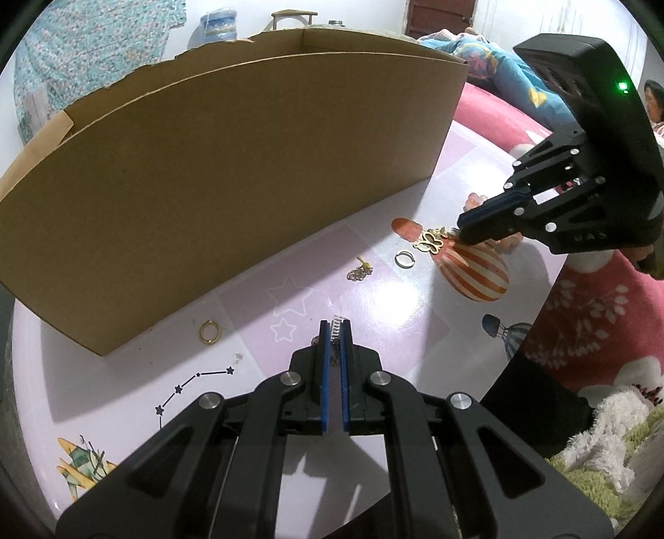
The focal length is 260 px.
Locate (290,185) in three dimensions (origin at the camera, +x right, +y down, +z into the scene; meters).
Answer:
(-0.021, -0.042, 0.122)

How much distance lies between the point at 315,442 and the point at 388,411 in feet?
0.19

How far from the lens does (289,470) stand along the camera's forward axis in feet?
0.30

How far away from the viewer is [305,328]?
0.13 m

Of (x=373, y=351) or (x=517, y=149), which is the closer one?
(x=373, y=351)

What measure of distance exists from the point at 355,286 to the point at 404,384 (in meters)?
0.08

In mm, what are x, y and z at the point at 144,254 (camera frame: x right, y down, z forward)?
(-82, -6, 92)

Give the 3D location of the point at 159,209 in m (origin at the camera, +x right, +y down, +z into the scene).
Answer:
(-0.068, -0.023, 0.083)

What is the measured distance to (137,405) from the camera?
97mm

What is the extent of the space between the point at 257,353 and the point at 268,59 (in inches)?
5.13

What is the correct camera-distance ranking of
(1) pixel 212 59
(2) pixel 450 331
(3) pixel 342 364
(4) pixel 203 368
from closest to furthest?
1. (3) pixel 342 364
2. (4) pixel 203 368
3. (2) pixel 450 331
4. (1) pixel 212 59

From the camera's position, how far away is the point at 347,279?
0.503ft

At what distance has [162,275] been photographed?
0.351ft

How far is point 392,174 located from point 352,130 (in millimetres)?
66

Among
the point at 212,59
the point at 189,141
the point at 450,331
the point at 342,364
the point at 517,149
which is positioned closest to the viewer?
the point at 189,141

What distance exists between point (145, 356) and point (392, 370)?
13.9 centimetres

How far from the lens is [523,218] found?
122 millimetres

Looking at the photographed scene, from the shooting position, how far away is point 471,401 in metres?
0.06

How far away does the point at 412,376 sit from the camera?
12.2 cm

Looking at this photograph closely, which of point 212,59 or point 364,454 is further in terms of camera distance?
point 212,59

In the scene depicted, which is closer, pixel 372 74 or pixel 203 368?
pixel 372 74

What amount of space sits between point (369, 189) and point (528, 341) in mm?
155

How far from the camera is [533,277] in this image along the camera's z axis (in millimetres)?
162
